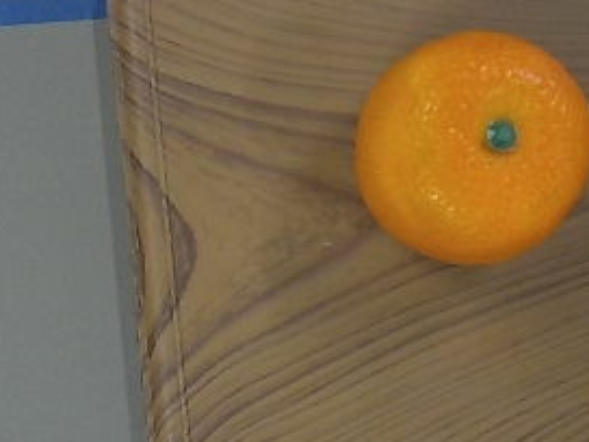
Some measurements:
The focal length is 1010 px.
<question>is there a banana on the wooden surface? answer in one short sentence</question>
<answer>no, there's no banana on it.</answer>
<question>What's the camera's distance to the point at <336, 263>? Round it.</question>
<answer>14 in</answer>
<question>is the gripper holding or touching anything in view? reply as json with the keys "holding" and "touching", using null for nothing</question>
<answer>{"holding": null, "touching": null}</answer>
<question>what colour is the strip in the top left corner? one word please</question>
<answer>blue</answer>
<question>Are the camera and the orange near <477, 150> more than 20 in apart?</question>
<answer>No</answer>
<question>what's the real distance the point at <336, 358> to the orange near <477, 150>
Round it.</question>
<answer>4 in</answer>
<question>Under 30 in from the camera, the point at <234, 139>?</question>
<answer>Yes</answer>
